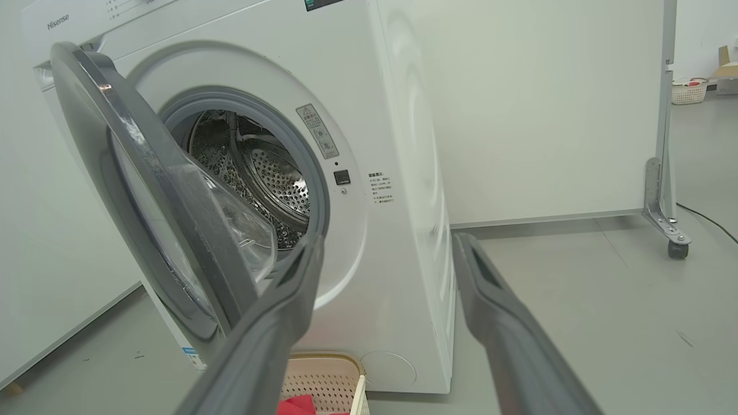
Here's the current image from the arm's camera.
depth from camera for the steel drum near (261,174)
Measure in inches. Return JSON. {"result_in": 34.3}
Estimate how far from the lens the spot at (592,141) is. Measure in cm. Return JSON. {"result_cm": 90.6}
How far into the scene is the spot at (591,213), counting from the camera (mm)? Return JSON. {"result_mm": 984}
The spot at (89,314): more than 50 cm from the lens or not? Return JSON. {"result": true}
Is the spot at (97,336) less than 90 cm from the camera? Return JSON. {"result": false}
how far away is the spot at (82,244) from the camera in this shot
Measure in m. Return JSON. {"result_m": 1.104}
